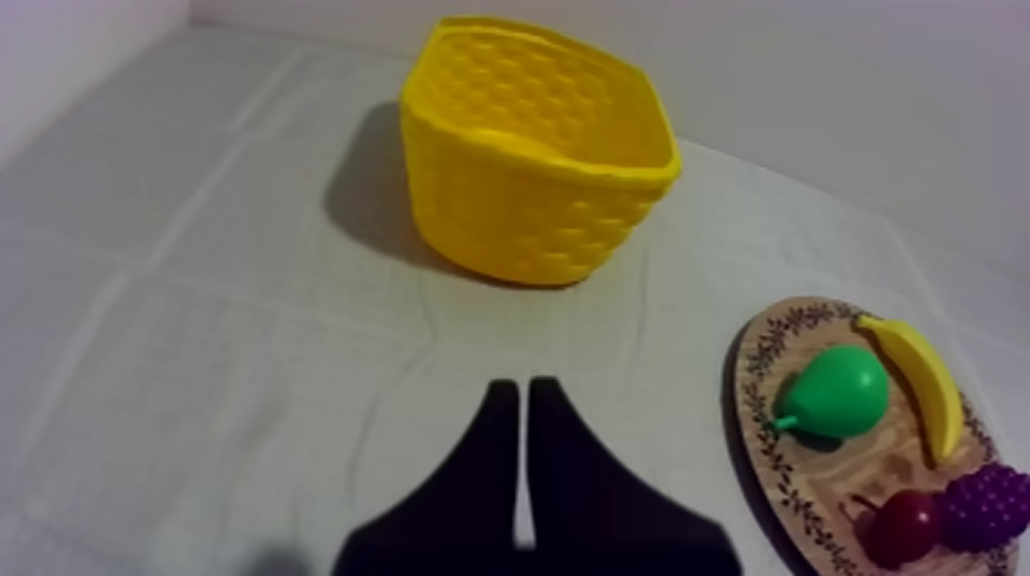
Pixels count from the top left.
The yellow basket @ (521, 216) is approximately 176 mm in width.
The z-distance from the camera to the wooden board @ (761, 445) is 364 mm.
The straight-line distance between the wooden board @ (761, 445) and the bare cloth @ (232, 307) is 360 mm.
